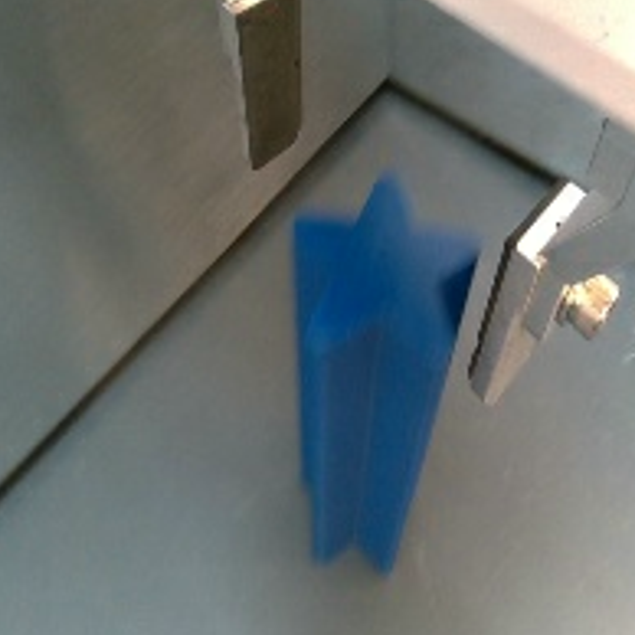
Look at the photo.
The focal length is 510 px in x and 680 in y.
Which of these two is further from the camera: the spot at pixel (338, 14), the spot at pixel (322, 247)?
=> The spot at pixel (338, 14).
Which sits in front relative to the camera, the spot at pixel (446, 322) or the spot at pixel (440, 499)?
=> The spot at pixel (446, 322).
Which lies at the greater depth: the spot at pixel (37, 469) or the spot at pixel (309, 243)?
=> The spot at pixel (37, 469).
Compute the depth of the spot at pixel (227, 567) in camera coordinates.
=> Around 0.180 m.
